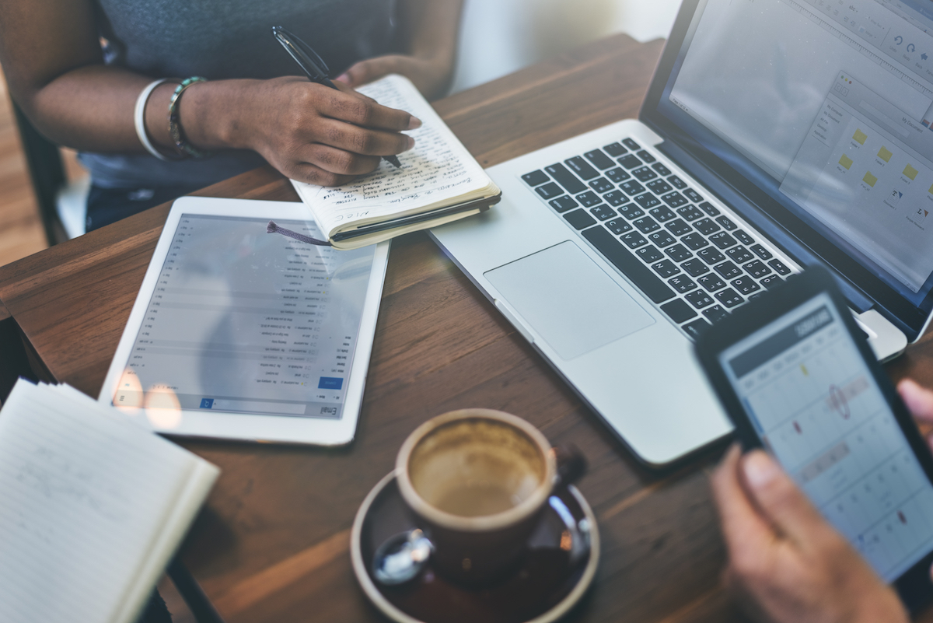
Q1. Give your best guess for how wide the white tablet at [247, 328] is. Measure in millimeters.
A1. 166 millimeters, roughly.

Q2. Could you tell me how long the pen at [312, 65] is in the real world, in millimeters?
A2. Approximately 151 millimeters.

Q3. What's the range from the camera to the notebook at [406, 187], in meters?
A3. Looks like 0.657 meters.

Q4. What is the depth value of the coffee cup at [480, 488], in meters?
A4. It's 0.459 meters away.

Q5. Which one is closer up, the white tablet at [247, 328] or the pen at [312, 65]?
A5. The white tablet is closest.

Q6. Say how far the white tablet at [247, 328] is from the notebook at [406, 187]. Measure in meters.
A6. That's roughly 0.163 meters.

